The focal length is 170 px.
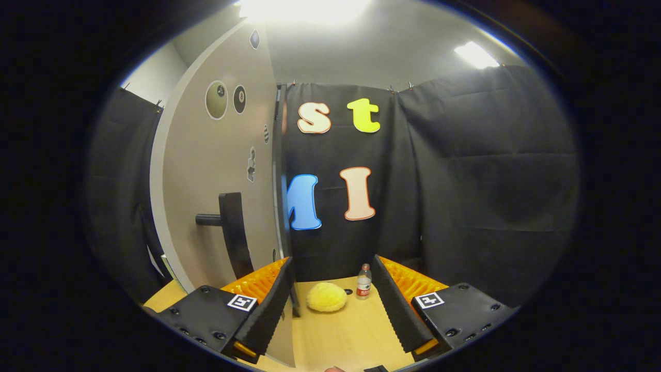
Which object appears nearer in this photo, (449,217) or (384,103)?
(449,217)

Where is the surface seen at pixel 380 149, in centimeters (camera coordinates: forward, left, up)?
(88.3, -25.0, 27.3)

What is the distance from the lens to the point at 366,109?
889mm

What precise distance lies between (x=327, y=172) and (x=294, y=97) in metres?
0.58

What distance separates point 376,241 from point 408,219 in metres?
0.23

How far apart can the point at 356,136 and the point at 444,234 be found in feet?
2.44

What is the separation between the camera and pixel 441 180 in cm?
70.1

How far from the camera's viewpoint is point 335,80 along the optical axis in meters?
0.92

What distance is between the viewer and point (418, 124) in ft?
2.65

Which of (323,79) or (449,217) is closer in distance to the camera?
(449,217)

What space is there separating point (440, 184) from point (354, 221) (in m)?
0.49

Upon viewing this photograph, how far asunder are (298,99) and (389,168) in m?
0.71

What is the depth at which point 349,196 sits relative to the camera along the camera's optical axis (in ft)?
2.84

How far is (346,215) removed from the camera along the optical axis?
34.05 inches

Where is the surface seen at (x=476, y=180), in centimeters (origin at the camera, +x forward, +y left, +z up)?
(53.6, -60.8, 6.0)

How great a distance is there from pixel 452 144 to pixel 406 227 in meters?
0.56

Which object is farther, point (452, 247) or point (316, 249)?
point (316, 249)

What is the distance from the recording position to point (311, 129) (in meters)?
0.86

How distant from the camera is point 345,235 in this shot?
34.01 inches

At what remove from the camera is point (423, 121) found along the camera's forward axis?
77.7cm

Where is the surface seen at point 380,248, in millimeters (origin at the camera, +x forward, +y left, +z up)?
(876, -256, -359)
